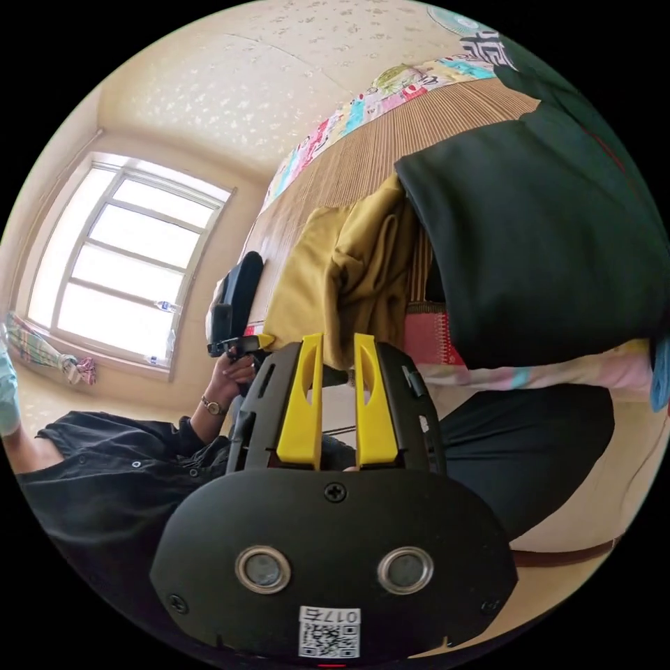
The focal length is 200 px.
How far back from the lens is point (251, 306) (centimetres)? Approximately 83.1 cm.
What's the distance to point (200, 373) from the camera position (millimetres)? Its depth is about 1683 mm.
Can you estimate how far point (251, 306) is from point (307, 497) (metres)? Close to 0.896 m.
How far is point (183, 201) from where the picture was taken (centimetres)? Point (183, 201) sits about 146.6 cm away.
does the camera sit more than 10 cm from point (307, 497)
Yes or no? No
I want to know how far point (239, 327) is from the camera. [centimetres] Close to 81.0 cm.
